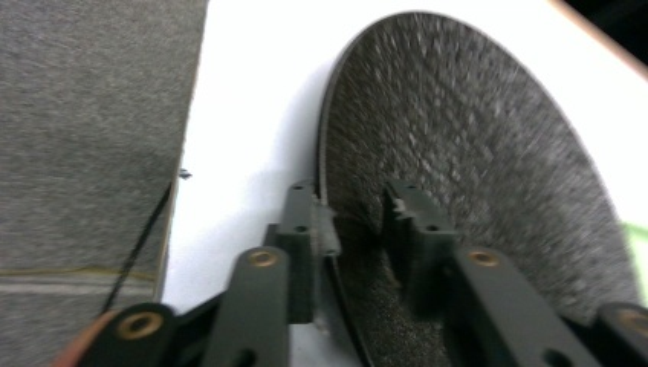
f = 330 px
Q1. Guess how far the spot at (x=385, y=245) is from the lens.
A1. 94 millimetres

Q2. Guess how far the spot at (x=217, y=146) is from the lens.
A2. 117 millimetres

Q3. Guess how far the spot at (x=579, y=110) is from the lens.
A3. 295 millimetres

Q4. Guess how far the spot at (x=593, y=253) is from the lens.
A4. 189 millimetres

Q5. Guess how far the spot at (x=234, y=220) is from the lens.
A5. 112 millimetres

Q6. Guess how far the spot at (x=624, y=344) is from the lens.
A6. 51 millimetres

